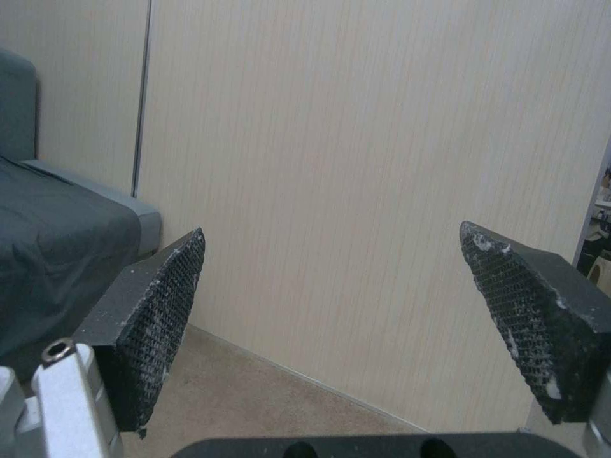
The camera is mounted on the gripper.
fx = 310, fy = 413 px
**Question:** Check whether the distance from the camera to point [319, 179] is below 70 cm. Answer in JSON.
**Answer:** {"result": false}

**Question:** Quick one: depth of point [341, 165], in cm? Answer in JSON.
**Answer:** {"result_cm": 85.8}

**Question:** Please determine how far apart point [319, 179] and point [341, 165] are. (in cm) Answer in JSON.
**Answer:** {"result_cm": 6.9}

